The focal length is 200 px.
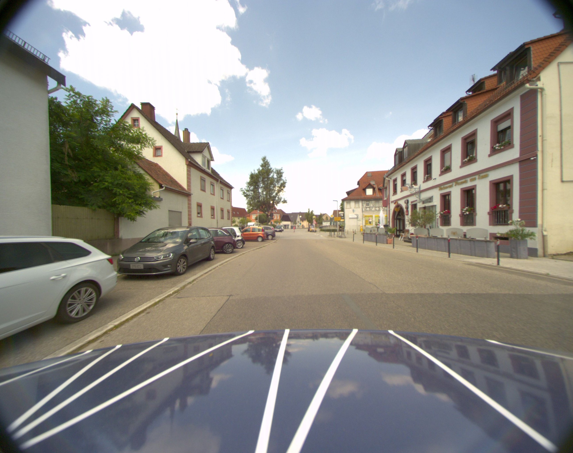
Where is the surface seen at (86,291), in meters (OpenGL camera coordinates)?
(-3.56, -1.11, -3.56)

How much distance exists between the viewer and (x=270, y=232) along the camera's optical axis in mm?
22332

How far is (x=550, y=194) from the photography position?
8.70 metres

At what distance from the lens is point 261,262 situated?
903 centimetres

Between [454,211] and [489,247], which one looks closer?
[489,247]

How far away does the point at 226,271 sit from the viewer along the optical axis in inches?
303

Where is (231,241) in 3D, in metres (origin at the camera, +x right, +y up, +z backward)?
(-3.18, -0.72, -11.39)

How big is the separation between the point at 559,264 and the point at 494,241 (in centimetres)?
190

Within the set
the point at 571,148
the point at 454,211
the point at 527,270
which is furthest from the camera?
the point at 454,211

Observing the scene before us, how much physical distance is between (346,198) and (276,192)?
970 inches

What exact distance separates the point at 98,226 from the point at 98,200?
47.8 inches

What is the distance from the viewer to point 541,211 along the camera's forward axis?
875 cm

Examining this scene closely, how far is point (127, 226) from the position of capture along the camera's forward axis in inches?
428

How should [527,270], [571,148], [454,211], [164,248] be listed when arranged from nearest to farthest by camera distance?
[164,248] → [527,270] → [571,148] → [454,211]

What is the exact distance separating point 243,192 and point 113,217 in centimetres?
1539

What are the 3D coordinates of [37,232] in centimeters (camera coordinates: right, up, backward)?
(-874, -11, -703)

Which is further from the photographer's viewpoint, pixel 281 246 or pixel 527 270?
pixel 281 246

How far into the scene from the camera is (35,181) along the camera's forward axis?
697 centimetres

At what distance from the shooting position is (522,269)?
7.00 m

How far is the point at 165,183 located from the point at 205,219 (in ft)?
20.8

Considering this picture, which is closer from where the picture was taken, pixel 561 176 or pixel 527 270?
pixel 527 270

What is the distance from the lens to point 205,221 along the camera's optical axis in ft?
67.5

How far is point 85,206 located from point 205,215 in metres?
11.5
